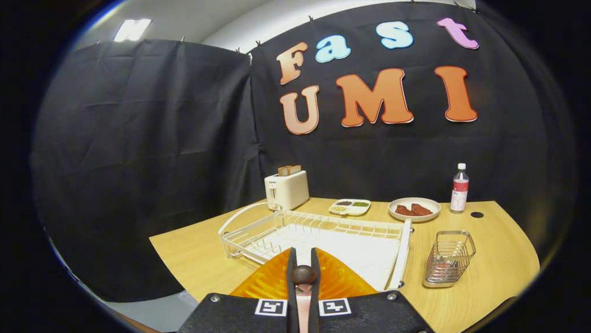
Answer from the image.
farthest of the spot at pixel x=187, y=55 and the spot at pixel x=377, y=52 = spot at pixel x=187, y=55
lens-to-spot at pixel x=376, y=80 distance (cm) = 75.2
the spot at pixel x=418, y=211 z-depth (cm) = 52.1
the spot at pixel x=377, y=52 to the spot at pixel x=187, y=55 straight line (cm) = 113.6
the spot at pixel x=325, y=94 depth (from camera) (cm) = 92.4
the spot at pixel x=275, y=103 depth (cm) = 113.3
the spot at pixel x=295, y=93 camera depth (cm) = 103.8
direct distance the spot at pixel x=275, y=103–the spot at pixel x=418, y=211 (cm) = 103.2
